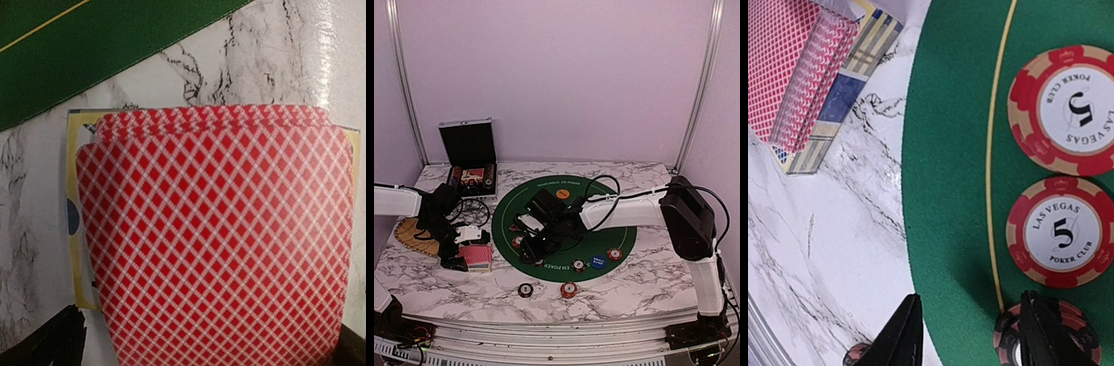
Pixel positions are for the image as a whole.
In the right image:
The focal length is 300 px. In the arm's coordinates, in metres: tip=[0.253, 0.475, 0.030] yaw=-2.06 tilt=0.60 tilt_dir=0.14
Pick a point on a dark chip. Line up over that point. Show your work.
Dark chip: pixel (1089, 337)
Where the gripper would land: (985, 290)
Error right in the image ≈ 0.042 m
Error up in the image ≈ -0.014 m
Image right, in the arm's axes = (cos(yaw), sin(yaw)) = (cos(-2.06), sin(-2.06)) = (-0.470, -0.883)
Image up, in the arm's axes = (-sin(yaw), cos(yaw)) = (0.883, -0.470)
Move = error right × image right + error up × image up = 0.042 × (-0.470, -0.883) + (-0.014) × (0.883, -0.470) = (-0.032, -0.031) m
Goal = tip + move = (0.253, 0.475) + (-0.032, -0.031) = (0.221, 0.444) m
Length of the move = √((-0.032)² + (-0.031)²) = 0.045 m
Lined up to begin with (within 0.02 m)? 0.045 ≥ 0.02, so no
